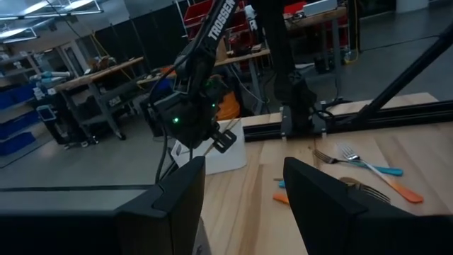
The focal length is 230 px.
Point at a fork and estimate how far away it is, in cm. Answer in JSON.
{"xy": [409, 195], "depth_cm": 39.0}
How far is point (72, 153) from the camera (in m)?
3.477
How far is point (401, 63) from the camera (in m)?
3.067
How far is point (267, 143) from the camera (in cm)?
67.4
